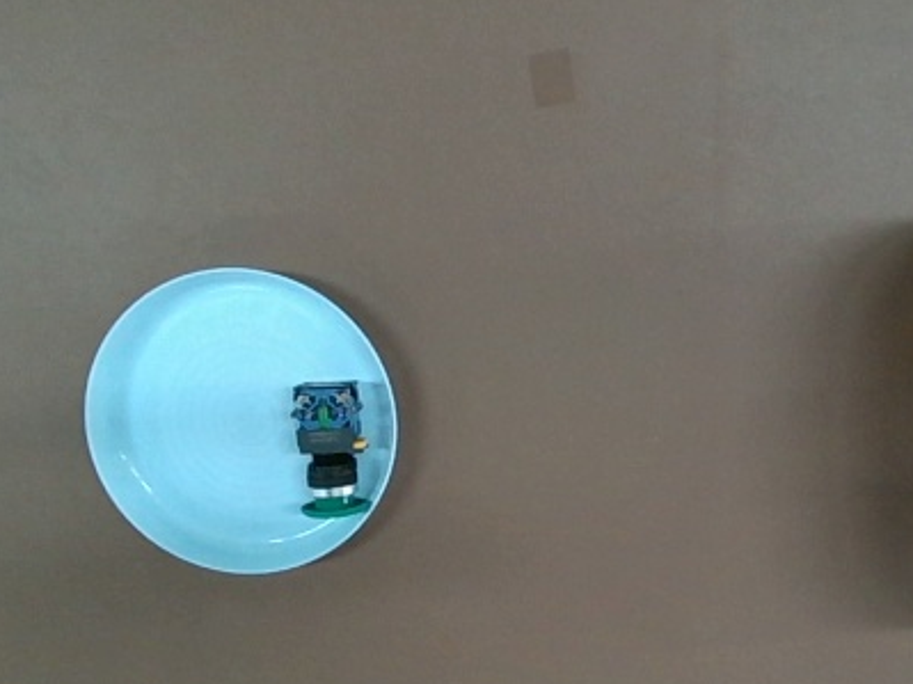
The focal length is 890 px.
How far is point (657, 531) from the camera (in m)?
0.55
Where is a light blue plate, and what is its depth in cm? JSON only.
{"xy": [197, 371], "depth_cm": 53.4}
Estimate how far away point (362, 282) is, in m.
0.53
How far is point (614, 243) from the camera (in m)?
0.52
